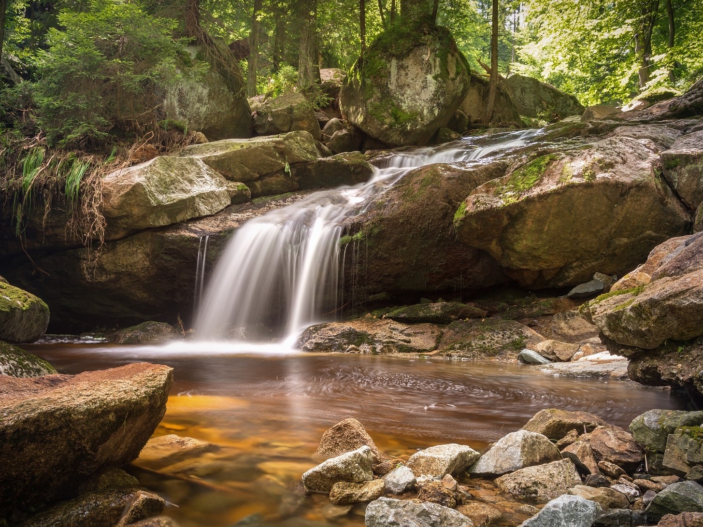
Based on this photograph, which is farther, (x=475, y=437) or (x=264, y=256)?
(x=264, y=256)

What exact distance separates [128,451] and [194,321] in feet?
26.3

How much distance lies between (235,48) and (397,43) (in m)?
5.40

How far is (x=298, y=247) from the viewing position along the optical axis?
9.51 metres

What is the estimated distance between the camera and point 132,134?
1110cm

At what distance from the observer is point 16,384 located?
2334 mm

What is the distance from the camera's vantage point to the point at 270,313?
985cm

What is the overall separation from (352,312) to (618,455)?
6973mm

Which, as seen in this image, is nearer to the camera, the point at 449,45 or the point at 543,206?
the point at 543,206

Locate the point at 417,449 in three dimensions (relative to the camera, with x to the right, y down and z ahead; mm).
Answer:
(422, 1215, 3256)

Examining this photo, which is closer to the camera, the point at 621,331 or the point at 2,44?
the point at 621,331

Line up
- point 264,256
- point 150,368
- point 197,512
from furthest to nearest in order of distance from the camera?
point 264,256, point 150,368, point 197,512

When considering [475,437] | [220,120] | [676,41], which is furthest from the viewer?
[676,41]

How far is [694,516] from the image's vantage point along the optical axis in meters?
1.80

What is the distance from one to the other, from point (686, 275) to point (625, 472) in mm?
1804

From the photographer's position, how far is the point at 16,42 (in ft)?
48.2

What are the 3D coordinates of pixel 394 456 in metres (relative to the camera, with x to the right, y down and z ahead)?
(0.26, 1.20, 3.10)

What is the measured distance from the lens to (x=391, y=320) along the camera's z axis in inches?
344

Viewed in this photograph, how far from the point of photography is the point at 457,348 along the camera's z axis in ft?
25.5

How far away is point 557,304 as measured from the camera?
27.8 ft

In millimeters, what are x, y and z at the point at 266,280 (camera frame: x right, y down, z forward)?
(-1671, 329, 9540)

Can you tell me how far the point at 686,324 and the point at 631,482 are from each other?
1483 millimetres

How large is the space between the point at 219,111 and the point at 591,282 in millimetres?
9369
